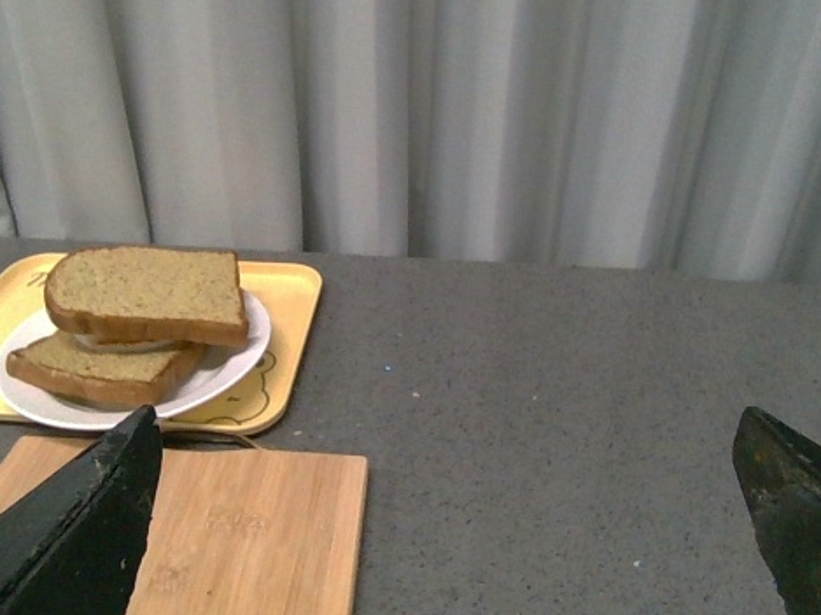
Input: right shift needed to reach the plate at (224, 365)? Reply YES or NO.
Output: NO
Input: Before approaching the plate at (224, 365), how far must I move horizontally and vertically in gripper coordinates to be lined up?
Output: It's 12.1cm to the left and 25.3cm down.
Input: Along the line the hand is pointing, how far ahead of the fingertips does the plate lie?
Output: Still 33.7cm.
